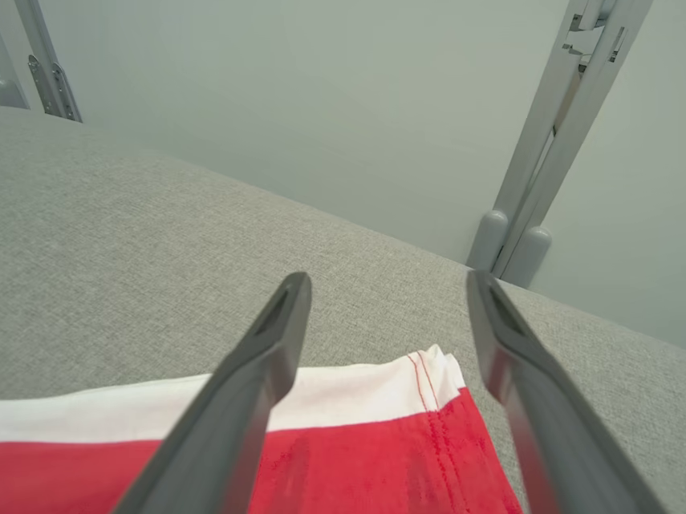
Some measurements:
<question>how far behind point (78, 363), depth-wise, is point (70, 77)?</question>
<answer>690 millimeters</answer>
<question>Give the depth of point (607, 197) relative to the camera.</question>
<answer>484 millimeters</answer>
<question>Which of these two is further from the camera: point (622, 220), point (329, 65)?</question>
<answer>point (329, 65)</answer>
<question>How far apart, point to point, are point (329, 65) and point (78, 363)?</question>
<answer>517 millimeters</answer>
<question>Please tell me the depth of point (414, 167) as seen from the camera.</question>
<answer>603 millimeters</answer>
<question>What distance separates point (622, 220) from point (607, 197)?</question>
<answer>39 millimeters</answer>
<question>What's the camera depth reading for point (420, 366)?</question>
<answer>196 millimeters</answer>
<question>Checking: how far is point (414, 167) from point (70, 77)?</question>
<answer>807 millimeters</answer>
